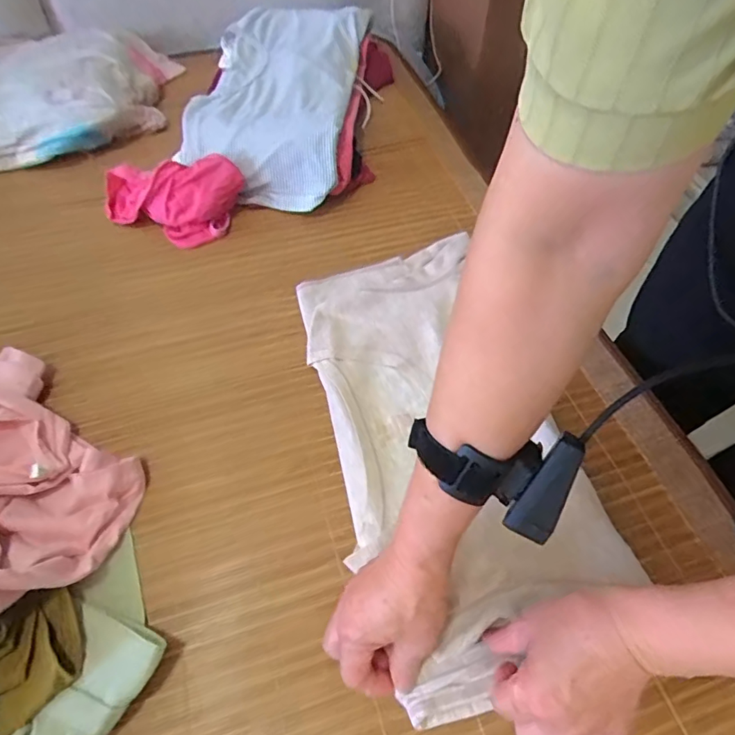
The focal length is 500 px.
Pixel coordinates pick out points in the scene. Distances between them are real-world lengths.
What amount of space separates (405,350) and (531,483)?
269mm

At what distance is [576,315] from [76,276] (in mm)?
629

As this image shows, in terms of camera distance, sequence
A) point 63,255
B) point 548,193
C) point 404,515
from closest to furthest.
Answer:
point 548,193, point 404,515, point 63,255

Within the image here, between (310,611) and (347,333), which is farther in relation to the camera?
(347,333)

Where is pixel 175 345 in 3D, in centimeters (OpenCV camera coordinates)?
(-22.2, -2.5, 58.1)

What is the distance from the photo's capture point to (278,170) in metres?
0.68

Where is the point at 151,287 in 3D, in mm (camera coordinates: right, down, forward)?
(-267, -98, 622)

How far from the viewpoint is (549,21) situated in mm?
190

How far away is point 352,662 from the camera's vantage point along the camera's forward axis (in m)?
0.35

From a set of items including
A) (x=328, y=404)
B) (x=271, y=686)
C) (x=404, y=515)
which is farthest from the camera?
(x=328, y=404)

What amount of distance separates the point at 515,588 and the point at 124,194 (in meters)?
0.66

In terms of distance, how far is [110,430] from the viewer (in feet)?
1.70

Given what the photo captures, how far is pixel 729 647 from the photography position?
262 millimetres

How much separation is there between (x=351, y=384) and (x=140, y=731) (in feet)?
1.09

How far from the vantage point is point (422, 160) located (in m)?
0.79

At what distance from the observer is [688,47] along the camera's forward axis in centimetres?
17.0

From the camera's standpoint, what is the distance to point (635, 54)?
0.575 ft

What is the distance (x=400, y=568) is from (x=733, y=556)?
0.32 metres

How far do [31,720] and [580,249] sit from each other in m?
0.48

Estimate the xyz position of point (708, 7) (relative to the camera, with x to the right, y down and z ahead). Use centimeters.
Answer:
(11.1, -11.7, 16.3)

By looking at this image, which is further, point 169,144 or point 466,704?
point 169,144

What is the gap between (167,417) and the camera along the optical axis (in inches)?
20.74

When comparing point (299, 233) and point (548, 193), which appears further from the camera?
point (299, 233)
